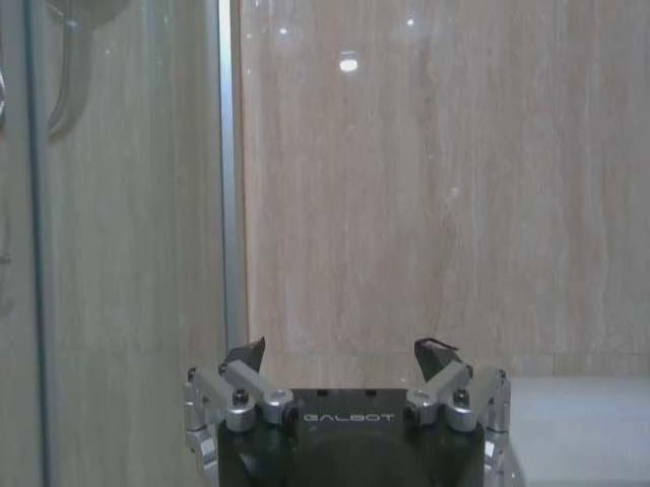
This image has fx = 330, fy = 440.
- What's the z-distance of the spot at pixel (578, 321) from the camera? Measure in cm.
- ~53.0cm
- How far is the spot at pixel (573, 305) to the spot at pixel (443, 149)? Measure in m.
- ~0.287m
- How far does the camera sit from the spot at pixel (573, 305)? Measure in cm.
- ~53.0cm
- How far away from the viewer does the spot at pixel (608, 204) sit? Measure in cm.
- ~52.1cm
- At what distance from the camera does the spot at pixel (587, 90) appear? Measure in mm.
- ~515mm
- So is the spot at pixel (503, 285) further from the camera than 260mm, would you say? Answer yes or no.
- Yes
